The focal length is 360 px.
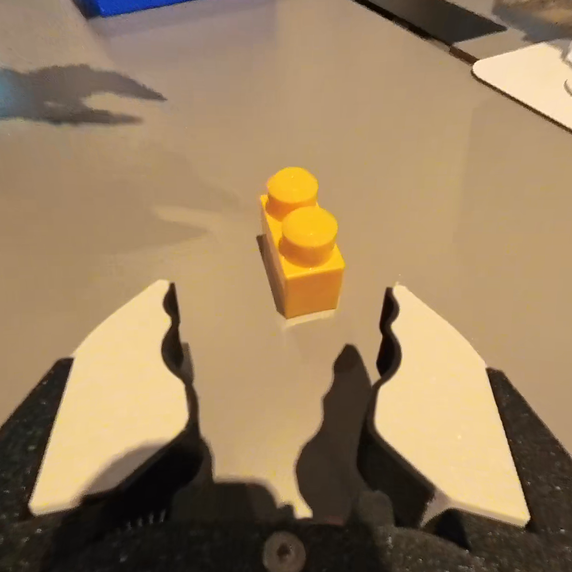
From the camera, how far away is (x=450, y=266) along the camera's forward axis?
0.23 metres

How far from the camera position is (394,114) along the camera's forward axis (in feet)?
1.12

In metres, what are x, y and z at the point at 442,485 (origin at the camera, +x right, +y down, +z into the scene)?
(0.027, 0.034, 0.059)

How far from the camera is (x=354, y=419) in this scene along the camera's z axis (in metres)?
0.17

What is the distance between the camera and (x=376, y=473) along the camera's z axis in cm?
7.1

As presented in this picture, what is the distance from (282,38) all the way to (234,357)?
1.390 feet

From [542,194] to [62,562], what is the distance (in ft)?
1.09

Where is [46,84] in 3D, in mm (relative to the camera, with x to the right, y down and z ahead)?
(-249, -208, 380)

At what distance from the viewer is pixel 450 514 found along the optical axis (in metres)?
0.06

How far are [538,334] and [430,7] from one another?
0.51 m

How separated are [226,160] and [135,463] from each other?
0.27 metres

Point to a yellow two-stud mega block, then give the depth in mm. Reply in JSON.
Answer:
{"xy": [304, 248], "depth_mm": 167}

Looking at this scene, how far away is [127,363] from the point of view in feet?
0.27

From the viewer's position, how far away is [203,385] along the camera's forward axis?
0.18 m

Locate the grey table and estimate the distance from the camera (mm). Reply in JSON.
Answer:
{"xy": [500, 294], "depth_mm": 216}

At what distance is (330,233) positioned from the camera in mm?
169
